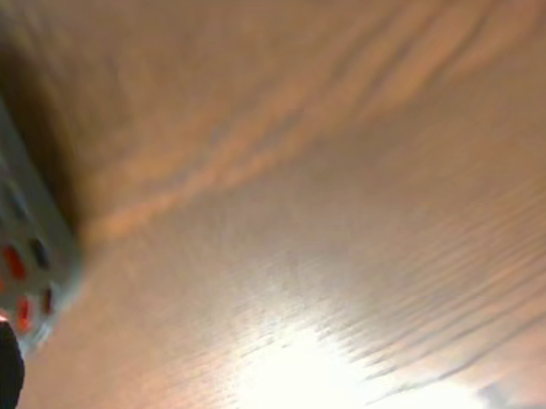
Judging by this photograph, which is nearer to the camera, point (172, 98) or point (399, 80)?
point (399, 80)

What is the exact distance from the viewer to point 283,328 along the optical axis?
30.6cm

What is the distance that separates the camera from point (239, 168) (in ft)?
0.982

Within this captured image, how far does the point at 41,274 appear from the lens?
26.7cm

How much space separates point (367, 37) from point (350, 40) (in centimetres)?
1.0

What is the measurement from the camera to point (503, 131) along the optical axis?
0.876 feet

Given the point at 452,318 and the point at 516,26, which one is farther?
the point at 452,318

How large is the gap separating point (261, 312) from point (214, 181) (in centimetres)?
8.9

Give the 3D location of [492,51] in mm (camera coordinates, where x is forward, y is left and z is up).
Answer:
(263, -128, 89)

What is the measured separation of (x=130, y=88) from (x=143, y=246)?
0.340 feet

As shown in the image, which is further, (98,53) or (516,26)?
(98,53)

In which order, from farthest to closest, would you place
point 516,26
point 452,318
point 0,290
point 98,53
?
point 98,53, point 452,318, point 516,26, point 0,290

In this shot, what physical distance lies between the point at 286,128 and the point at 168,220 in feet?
0.319

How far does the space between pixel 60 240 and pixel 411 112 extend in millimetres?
229

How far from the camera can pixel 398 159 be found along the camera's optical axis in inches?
11.03

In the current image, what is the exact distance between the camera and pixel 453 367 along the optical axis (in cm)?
28.8

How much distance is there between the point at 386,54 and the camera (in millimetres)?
274

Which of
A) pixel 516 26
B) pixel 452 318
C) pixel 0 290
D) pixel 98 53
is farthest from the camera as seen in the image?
pixel 98 53

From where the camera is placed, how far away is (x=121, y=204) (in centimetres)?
31.7

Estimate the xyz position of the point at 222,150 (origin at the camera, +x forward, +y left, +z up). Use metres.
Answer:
(0.300, 0.032, 0.034)

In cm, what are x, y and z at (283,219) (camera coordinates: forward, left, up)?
(29.8, -0.7, -0.9)

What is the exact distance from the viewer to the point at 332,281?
29.6cm

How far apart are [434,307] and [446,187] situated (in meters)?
0.074
